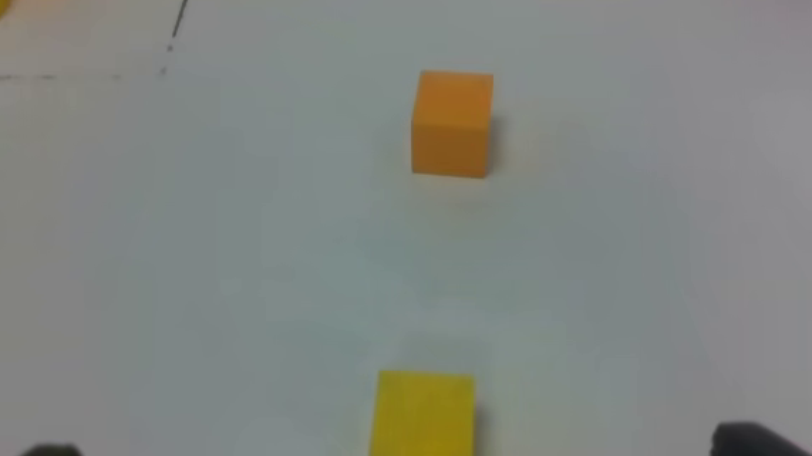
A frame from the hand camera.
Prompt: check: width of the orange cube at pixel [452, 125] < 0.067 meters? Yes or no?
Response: Yes.

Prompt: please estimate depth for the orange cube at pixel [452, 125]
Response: About 41.1 centimeters.

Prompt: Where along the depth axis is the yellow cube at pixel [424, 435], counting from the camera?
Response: Somewhere near 31.5 centimeters.

